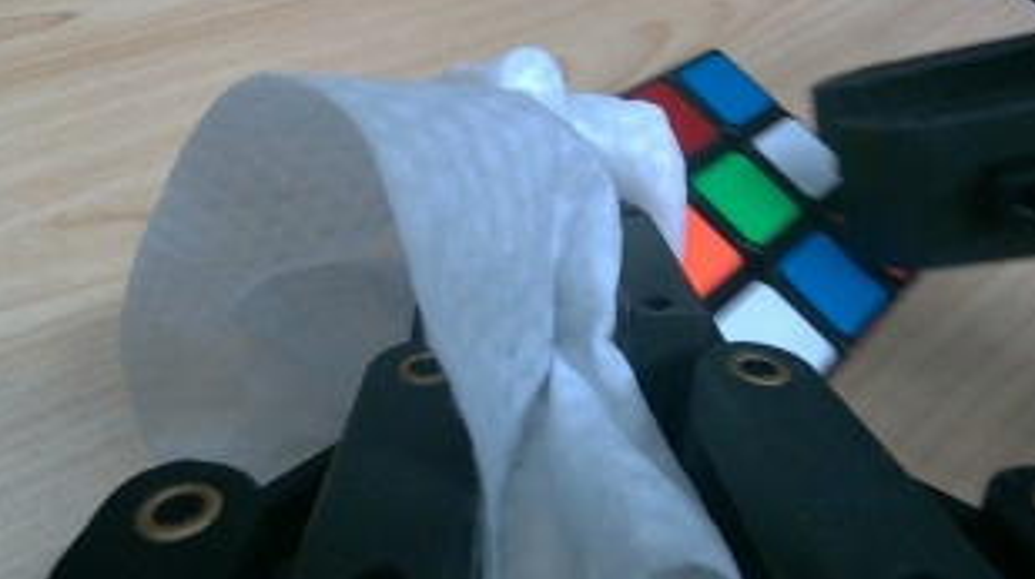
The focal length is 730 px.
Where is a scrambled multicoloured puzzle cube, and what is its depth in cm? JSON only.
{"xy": [792, 292], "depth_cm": 11.0}
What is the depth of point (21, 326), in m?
0.13
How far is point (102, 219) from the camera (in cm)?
14.7
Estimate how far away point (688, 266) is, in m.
0.10
